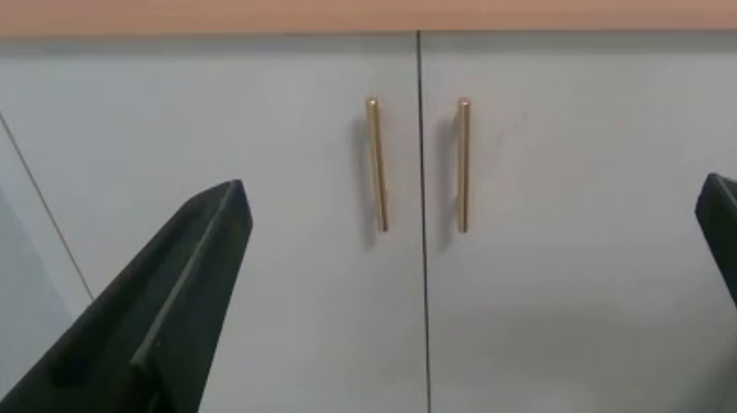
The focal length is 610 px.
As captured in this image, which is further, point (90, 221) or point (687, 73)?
point (90, 221)

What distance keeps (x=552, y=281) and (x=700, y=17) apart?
0.32 m

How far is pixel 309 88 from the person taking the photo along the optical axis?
55.3 cm

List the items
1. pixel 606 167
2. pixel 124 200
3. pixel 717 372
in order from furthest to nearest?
pixel 717 372, pixel 124 200, pixel 606 167

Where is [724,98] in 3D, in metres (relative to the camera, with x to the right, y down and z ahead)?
(0.316, -0.097, 0.514)

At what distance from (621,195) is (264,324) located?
17.35 inches

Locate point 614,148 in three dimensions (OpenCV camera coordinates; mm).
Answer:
(231, -55, 558)

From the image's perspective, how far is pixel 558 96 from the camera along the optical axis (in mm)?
530

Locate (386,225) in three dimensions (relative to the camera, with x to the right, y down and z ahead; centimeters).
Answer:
(1.8, 1.8, 60.5)

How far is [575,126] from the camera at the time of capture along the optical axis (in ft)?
1.79

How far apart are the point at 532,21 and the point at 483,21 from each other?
0.128ft

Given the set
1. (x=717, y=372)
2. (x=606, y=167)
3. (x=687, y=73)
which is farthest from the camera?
(x=717, y=372)

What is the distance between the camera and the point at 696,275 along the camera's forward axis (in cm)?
64.6

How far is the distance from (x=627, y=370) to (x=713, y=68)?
0.42 m

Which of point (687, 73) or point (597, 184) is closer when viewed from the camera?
point (687, 73)

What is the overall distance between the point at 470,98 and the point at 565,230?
0.19 meters

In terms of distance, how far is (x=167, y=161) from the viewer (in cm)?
62.1

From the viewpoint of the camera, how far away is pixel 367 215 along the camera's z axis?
0.64 meters

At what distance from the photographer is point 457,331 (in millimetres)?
734

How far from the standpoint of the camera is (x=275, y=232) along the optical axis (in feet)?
2.18

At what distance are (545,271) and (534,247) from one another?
39 mm

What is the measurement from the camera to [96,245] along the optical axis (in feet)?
2.31

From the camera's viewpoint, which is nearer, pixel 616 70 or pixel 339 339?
pixel 616 70
